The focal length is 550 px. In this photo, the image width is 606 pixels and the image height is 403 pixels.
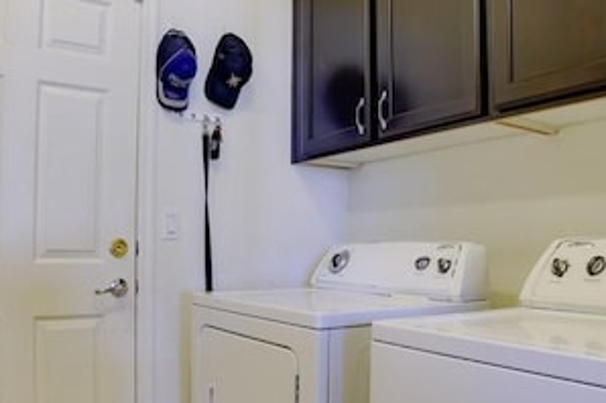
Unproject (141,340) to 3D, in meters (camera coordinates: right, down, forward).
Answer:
(-0.60, 0.52, 1.97)

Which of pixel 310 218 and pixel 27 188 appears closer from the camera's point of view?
pixel 27 188

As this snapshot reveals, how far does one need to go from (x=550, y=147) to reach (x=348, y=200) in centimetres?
96

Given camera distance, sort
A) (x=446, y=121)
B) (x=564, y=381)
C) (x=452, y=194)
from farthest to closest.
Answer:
1. (x=452, y=194)
2. (x=446, y=121)
3. (x=564, y=381)

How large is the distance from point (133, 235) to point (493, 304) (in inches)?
51.0

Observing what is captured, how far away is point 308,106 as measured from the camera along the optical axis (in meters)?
2.30

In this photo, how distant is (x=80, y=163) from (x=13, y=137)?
225mm

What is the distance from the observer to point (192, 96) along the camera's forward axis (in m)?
2.16

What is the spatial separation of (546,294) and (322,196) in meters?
1.22

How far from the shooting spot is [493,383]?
0.91m

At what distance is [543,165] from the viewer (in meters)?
1.82

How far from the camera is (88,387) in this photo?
187 centimetres

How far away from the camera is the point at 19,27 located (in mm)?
1861

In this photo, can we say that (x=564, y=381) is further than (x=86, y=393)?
No

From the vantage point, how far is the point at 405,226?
2264 millimetres

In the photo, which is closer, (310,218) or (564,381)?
(564,381)

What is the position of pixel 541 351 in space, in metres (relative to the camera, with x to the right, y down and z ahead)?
(0.37, 0.24, 0.87)

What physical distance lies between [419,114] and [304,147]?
0.62m

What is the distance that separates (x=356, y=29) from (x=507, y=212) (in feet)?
2.77

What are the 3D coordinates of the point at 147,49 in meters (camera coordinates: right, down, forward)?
(-0.58, -0.55, 2.08)

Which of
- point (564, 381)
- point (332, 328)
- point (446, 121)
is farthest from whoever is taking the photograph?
point (446, 121)

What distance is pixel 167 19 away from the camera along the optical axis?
2149 millimetres

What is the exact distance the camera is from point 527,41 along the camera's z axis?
153 cm
